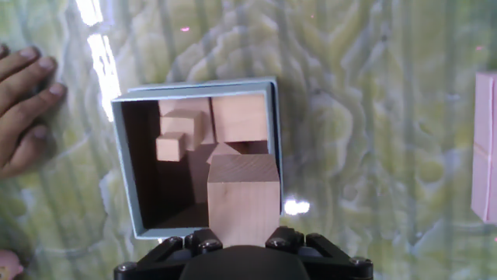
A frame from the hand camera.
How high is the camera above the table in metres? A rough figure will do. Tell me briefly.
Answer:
It's 0.37 m up.
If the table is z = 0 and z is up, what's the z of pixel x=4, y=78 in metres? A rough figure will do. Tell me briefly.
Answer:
It's 0.03 m up.
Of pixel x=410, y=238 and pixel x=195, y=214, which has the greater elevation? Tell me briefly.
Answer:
Pixel x=195, y=214 is higher.
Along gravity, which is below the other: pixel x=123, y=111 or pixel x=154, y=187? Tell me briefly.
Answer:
It's pixel x=154, y=187.
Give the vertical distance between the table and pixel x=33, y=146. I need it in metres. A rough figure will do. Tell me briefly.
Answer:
Its height is 0.02 m.
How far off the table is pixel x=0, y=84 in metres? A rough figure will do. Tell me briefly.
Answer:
Its height is 0.04 m.
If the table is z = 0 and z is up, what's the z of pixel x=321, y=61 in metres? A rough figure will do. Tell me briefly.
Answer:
It's 0.00 m up.
